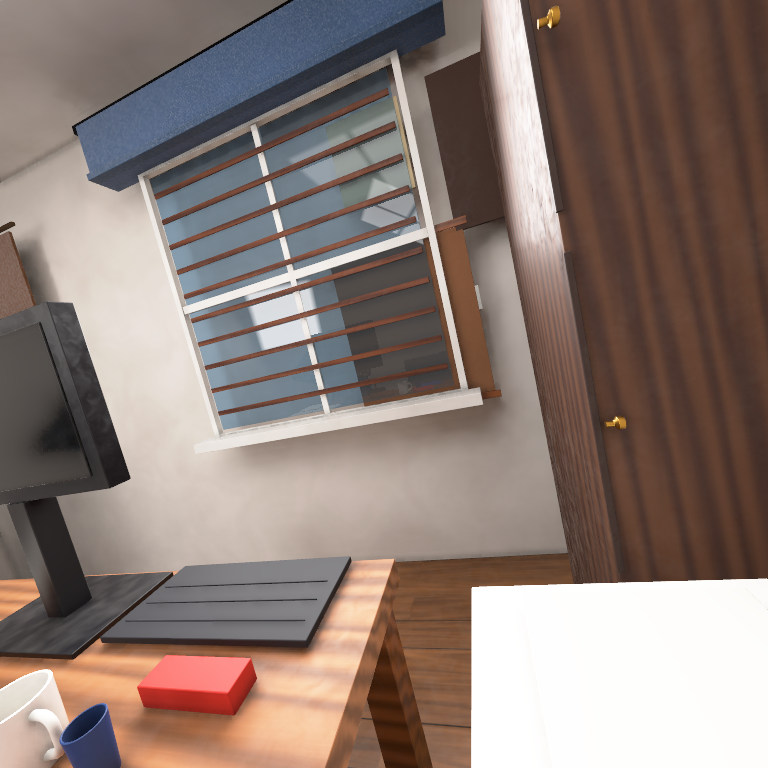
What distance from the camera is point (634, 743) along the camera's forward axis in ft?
1.051

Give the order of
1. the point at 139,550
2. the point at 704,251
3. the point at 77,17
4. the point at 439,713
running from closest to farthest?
the point at 704,251
the point at 439,713
the point at 77,17
the point at 139,550

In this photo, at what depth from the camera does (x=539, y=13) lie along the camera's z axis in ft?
1.849

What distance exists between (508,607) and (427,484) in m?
1.234

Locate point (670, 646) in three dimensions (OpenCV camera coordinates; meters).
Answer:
(0.333, 0.305, 0.397)

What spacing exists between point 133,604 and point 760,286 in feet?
4.325

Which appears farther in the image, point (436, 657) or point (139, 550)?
point (139, 550)

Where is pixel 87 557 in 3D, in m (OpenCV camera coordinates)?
(-2.177, 1.274, 2.510)

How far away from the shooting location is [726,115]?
527mm

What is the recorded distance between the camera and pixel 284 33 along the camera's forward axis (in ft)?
4.405

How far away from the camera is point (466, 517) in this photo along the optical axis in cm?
173.7

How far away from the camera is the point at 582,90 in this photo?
56.6 cm

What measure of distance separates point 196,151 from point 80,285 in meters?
1.208

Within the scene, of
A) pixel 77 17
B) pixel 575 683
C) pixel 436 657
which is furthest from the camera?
pixel 77 17

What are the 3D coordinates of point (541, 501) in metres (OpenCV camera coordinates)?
(0.752, 0.561, 1.631)

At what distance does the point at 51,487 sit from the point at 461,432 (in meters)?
1.438

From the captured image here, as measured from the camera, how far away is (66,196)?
202.5 cm

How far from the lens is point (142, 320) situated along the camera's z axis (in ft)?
6.680

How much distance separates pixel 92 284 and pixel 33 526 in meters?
1.940

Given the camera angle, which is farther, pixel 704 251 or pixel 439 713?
pixel 439 713

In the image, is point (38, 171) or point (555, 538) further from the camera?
point (38, 171)

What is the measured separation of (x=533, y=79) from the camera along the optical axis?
1.895 feet

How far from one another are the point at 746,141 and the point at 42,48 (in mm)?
2420
